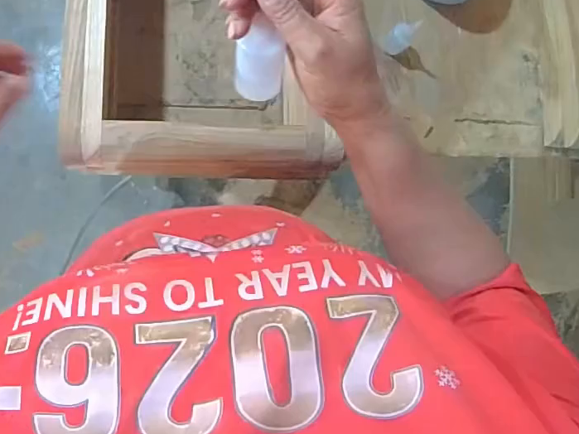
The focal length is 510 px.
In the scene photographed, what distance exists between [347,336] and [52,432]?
152 millimetres

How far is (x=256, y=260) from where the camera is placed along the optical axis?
30.2cm

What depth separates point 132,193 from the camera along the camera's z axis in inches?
51.40

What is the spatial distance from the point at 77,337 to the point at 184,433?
77 mm

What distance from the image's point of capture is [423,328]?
266mm

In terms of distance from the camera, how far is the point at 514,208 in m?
1.490

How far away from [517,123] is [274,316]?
2.145 feet

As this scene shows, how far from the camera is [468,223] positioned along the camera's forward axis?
37.6cm

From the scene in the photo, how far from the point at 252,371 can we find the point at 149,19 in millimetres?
528

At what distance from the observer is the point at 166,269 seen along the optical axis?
11.46 inches

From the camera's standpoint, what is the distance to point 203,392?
236mm

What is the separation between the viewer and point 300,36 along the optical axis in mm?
296

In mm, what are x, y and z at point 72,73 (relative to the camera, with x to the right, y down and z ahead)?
(-221, -147, 476)

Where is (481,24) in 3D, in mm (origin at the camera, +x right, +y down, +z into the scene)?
(328, -285, 744)

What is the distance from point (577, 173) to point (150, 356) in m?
1.519

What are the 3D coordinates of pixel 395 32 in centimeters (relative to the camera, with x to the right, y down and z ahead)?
(15.7, -24.2, 66.3)

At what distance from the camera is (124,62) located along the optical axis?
0.609 meters

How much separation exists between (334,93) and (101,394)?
220 mm
